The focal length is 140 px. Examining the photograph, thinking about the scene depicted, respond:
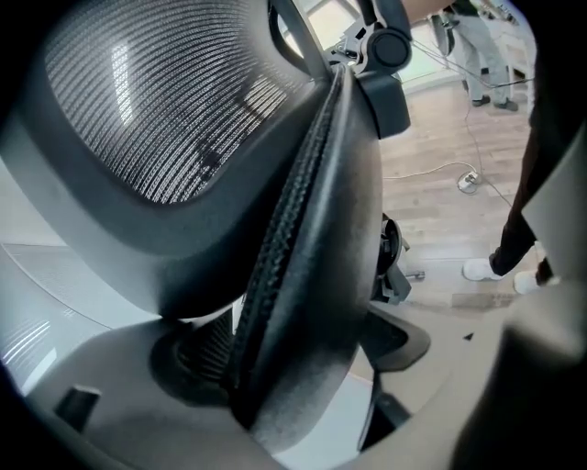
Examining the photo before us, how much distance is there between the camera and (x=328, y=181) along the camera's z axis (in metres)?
0.08

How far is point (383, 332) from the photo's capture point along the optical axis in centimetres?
9.6

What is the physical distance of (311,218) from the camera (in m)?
0.08

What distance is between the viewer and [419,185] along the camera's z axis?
0.83 metres

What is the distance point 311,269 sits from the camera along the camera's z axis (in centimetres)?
7.4

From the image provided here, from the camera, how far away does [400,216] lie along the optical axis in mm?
889

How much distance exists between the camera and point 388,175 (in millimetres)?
1033

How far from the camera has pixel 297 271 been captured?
7.3cm

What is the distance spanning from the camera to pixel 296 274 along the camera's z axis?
7.3cm
